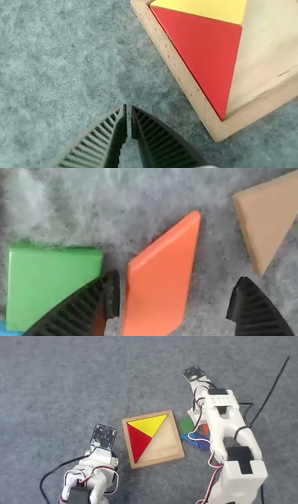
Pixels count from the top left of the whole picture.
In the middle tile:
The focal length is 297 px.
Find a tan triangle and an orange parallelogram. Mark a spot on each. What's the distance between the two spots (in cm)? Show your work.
Tan triangle: at (273, 212), depth ≈ 11.1 cm
Orange parallelogram: at (158, 289), depth ≈ 11.4 cm
Offset across the image ≈ 5.1 cm
Depth offset = 11.4 - 11.1 = 0.3 cm
Straight-line distance = √(offset across the image² + depth offset²) = √(5.1² + 0.3²) = 5.1 cm
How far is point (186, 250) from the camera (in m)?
0.110
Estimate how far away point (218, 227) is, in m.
0.120
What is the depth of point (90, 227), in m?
0.118
